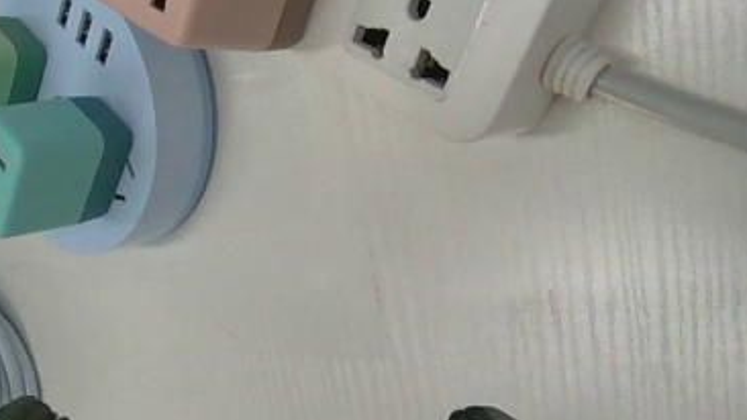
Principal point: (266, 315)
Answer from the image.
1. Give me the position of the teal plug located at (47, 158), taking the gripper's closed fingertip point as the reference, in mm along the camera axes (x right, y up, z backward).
(-66, 68, -101)
